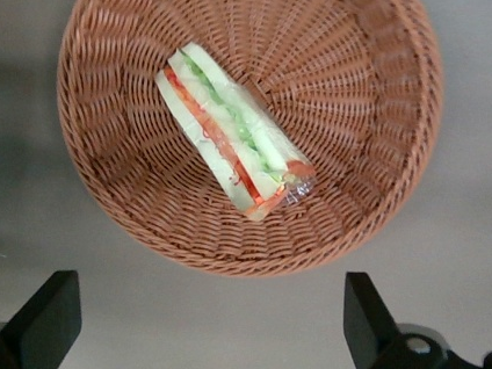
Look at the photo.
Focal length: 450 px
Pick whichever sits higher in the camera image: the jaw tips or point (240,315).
the jaw tips
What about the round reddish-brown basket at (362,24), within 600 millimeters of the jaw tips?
yes
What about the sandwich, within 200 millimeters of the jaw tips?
yes
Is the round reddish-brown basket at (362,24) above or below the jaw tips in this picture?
above
